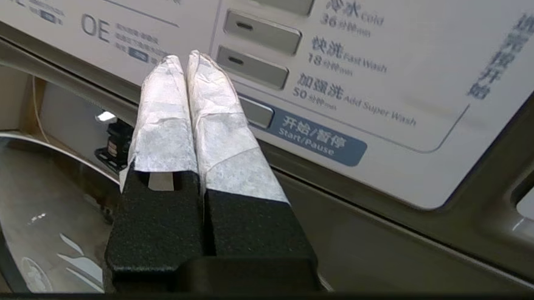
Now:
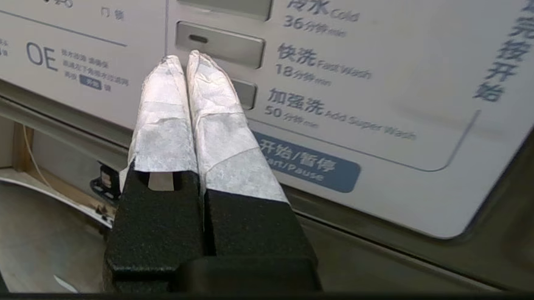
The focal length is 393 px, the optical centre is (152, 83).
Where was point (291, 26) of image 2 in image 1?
[327, 23]
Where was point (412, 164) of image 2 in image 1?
[410, 145]
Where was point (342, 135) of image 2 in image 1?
[355, 117]
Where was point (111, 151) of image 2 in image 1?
hidden
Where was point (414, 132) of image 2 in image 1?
[415, 119]
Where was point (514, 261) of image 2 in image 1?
[480, 230]
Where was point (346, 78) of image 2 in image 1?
[366, 70]
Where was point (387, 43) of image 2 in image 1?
[404, 44]
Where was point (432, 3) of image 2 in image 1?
[444, 16]
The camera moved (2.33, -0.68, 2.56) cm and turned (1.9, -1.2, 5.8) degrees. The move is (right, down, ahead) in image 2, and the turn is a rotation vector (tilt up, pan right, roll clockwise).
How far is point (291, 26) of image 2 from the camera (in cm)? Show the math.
Same point in image 1: (327, 23)
Lens distortion: small
Corrected for the turn = (327, 23) rotated by (-1.9, 1.2, -5.8) degrees = (330, 18)
Parallax in x = 330 - 291 = 39 px
Pixels from centre = 330 - 152 = 178 px
Depth = (focal length * move right - pixels from centre * move ahead) / parallax = (393 * 2.33 - 178 * 2.56) / 39 = (915.69 - 455.68) / 39 = 460.01 / 39 = 11.8 cm
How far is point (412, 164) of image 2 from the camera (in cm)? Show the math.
Same point in image 1: (410, 145)
Lens distortion: small
Corrected for the turn = (410, 145) rotated by (-1.9, 1.2, -5.8) degrees = (429, 132)
Parallax in y = 132 - 164 = -32 px
Pixels from centre = 132 - 83 = 49 px
Depth = (focal length * move down - pixels from centre * move ahead) / parallax = (393 * (-0.68) - 49 * 2.56) / (-32) = (-267.24 - 125.44) / (-32) = -392.68 / (-32) = 12.3 cm
